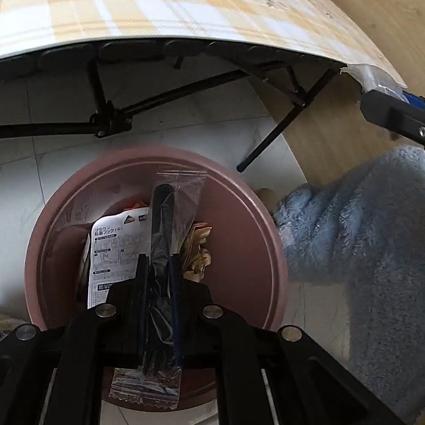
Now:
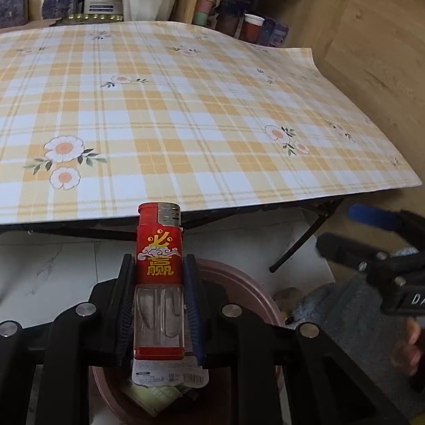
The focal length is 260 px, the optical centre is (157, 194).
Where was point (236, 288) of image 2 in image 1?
[208, 184]
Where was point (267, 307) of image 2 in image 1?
[251, 207]
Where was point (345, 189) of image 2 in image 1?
[341, 57]
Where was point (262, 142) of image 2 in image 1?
out of view
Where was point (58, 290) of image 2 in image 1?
[3, 220]
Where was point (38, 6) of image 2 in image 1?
out of view
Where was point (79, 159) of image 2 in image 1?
out of view
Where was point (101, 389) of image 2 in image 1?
hidden
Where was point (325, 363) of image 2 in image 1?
on the gripper
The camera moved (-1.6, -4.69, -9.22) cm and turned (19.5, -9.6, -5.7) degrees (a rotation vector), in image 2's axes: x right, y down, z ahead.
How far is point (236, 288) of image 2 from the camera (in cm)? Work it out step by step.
Same point in image 1: (208, 184)
Lens distortion: too large to triangulate
Depth ~ 35.7 cm
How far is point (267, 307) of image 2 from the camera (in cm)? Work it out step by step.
Same point in image 1: (251, 207)
Lens distortion: too large to triangulate
Depth ~ 32.3 cm
